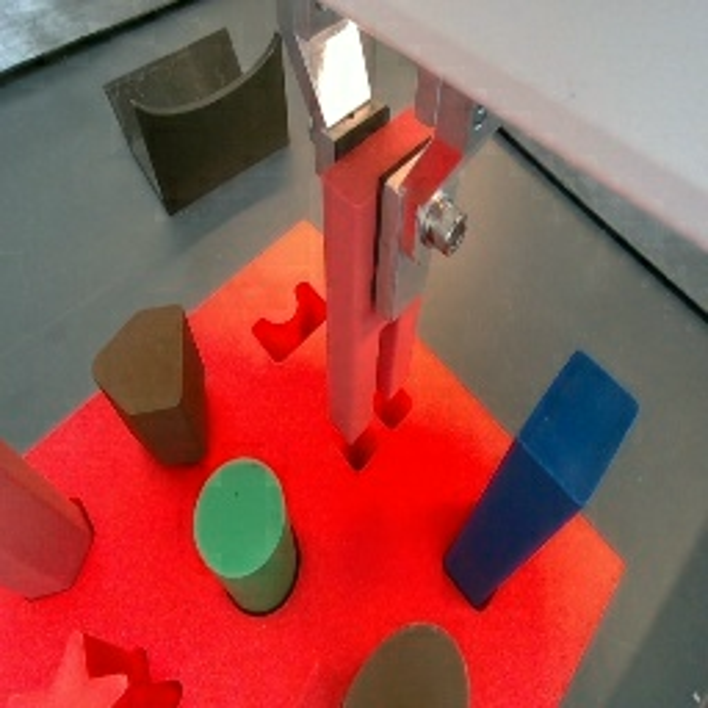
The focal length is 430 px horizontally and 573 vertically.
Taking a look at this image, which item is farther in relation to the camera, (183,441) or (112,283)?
(112,283)

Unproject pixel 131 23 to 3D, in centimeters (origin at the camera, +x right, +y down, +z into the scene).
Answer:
(-23.6, -27.6, 47.3)

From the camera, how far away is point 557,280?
13.26 inches

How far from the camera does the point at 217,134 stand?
34.4 centimetres

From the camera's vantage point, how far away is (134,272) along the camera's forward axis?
0.332 meters

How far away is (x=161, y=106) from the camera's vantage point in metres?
0.392

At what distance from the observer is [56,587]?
185 mm

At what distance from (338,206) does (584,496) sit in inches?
3.38

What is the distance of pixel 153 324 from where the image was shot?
18.8cm

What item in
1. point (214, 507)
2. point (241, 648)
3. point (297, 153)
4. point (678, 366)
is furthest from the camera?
point (297, 153)

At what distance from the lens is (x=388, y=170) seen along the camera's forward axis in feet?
0.399

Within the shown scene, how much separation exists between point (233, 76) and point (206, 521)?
0.369 metres

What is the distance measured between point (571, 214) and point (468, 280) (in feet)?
0.371

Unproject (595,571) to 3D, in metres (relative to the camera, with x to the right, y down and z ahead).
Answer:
(0.116, 0.074, 0.198)

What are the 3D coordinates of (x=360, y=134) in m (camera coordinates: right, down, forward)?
(0.004, -0.049, 0.126)

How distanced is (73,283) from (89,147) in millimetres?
123

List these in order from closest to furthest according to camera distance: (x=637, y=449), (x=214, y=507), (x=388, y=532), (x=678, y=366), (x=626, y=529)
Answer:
1. (x=214, y=507)
2. (x=388, y=532)
3. (x=626, y=529)
4. (x=637, y=449)
5. (x=678, y=366)

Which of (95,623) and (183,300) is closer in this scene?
(95,623)

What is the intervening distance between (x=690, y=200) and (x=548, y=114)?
0.83 inches

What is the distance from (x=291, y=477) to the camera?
0.701 feet

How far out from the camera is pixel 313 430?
0.225 m

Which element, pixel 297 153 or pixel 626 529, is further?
pixel 297 153

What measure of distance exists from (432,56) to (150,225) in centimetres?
33.1
